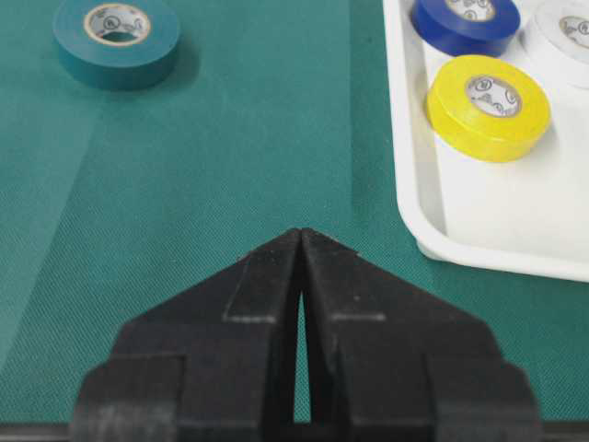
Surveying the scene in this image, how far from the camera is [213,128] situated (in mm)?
323

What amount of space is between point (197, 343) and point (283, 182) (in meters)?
0.233

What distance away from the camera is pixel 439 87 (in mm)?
336

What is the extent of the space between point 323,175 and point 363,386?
0.246 metres

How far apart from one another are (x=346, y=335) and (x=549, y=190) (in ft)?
0.929

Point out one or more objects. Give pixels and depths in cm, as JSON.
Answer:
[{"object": "teal roll", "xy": [74, 45], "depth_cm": 32.0}, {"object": "white case", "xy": [487, 211], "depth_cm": 31.4}]

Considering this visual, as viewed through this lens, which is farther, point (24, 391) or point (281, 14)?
point (281, 14)

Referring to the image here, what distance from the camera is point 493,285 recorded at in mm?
288

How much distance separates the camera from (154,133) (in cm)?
31.6

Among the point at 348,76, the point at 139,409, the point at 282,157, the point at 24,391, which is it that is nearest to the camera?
the point at 139,409

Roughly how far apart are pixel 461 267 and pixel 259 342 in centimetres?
23.0

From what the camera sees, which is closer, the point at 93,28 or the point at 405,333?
the point at 405,333

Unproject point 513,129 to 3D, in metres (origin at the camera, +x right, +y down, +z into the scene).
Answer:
(0.120, -0.054, 0.322)

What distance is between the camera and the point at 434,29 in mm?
376

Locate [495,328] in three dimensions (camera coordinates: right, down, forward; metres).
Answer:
(0.094, 0.045, 0.275)

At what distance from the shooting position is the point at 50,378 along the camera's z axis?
9.34 inches

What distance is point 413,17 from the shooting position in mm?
389

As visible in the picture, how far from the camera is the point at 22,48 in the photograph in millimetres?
339
